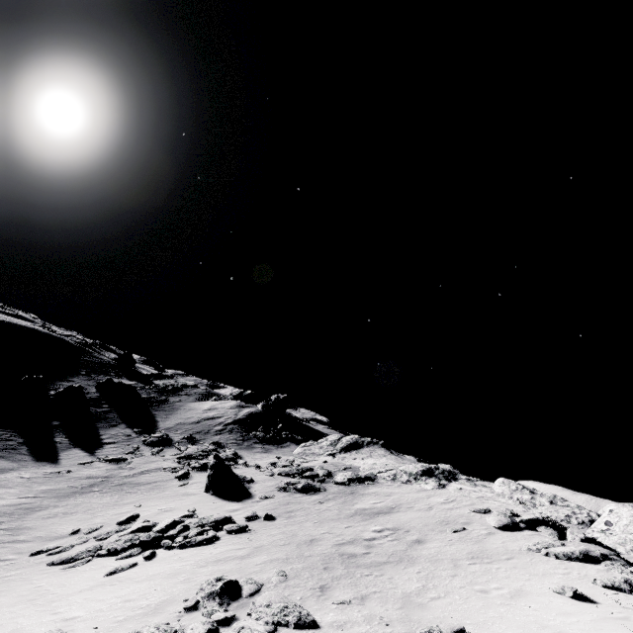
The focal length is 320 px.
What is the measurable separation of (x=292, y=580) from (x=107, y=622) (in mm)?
4740

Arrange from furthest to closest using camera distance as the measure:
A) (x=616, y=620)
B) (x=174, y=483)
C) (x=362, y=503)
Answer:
(x=174, y=483) > (x=362, y=503) > (x=616, y=620)

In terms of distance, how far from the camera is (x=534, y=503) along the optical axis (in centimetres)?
1830

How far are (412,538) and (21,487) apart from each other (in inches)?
1022

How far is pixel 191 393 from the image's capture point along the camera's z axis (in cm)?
5028

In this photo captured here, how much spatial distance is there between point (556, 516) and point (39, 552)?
2457 centimetres

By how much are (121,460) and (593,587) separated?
31.8m

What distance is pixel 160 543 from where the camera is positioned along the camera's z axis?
13500 mm

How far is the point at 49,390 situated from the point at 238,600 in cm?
4619

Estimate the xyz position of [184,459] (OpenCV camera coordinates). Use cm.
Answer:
(-1185, 1283, 2841)

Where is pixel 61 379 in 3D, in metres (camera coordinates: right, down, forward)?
(-36.79, 9.07, 45.72)

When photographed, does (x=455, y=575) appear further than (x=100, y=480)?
No

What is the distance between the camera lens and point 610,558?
1056 centimetres

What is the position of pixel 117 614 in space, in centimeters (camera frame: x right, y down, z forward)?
(-517, 773, 820)

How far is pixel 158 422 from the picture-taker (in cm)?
3828

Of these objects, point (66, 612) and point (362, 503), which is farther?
point (362, 503)

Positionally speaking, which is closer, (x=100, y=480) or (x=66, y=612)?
(x=66, y=612)

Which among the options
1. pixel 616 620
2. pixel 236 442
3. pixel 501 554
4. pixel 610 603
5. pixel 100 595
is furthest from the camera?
pixel 236 442

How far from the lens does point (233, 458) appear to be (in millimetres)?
29094

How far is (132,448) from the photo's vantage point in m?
30.9

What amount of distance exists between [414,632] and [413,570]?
3.68 m

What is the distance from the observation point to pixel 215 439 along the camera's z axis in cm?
3456

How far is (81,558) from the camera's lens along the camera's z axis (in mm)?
12625
